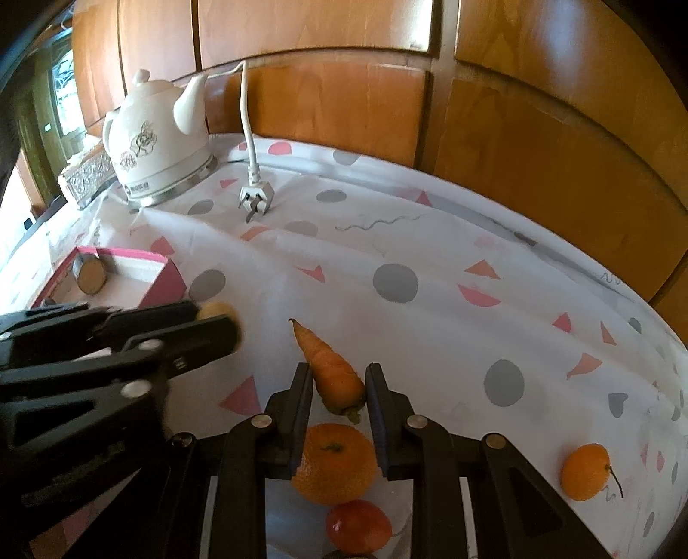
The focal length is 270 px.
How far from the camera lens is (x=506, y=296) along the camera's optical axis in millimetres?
183

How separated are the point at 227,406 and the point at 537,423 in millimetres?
192

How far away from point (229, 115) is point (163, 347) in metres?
0.410

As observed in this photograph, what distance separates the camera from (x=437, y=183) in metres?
0.243

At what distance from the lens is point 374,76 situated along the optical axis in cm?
20.7

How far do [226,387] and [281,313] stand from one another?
0.191ft

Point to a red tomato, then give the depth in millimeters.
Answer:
(356, 524), 80 millimeters

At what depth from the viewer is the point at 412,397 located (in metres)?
0.139

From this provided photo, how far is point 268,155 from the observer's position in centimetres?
29.3

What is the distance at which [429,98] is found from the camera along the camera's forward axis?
203 millimetres

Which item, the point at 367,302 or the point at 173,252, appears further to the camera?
the point at 173,252

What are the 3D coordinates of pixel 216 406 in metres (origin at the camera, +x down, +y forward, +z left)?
(0.060, 0.128, 0.067)

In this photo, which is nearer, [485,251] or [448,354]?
[448,354]

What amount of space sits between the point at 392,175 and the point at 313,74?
16.5 centimetres

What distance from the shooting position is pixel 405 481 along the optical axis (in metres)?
0.111

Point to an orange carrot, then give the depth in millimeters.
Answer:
[331,369], 114 millimeters

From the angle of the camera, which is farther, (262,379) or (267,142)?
(267,142)

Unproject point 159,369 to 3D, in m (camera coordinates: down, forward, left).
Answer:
(0.021, 0.064, 0.053)

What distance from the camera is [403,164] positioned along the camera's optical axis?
0.270m
